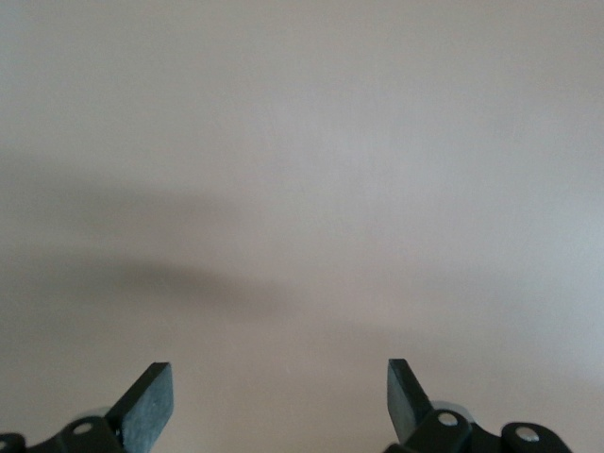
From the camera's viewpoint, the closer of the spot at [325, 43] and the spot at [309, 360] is the spot at [325, 43].
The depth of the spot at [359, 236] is 13.8 inches.
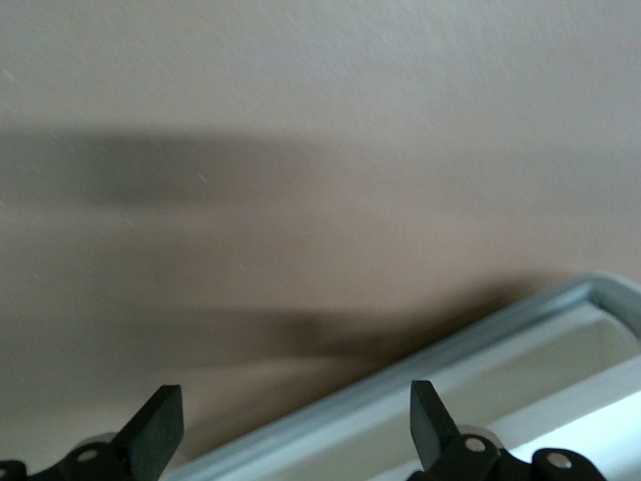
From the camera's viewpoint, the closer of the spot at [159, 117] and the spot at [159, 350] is the spot at [159, 117].
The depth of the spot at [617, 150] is 7.3 inches.
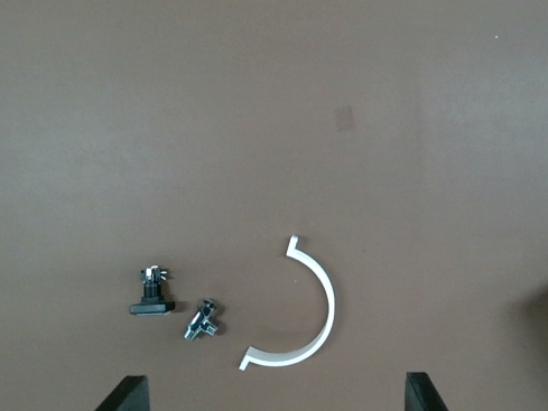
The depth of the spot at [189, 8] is 22.6 inches.
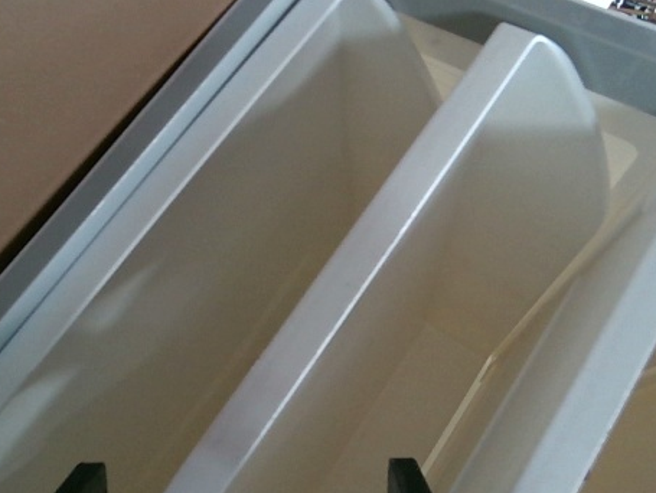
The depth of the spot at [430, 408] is 15.5 inches.
